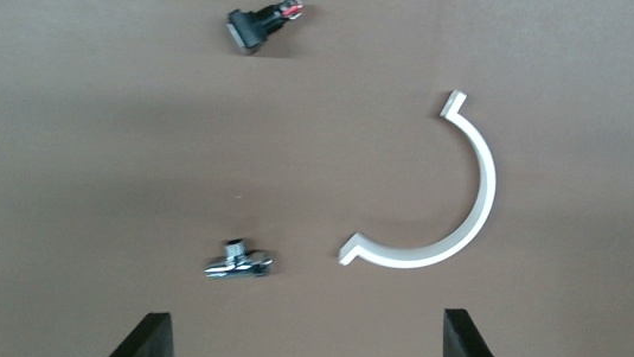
How far must the fingertips go to be at the white curved strip at pixel (360, 246)?
(A) 6.7 inches
(B) 11.0 inches
(C) 18.0 inches
Answer: (B)
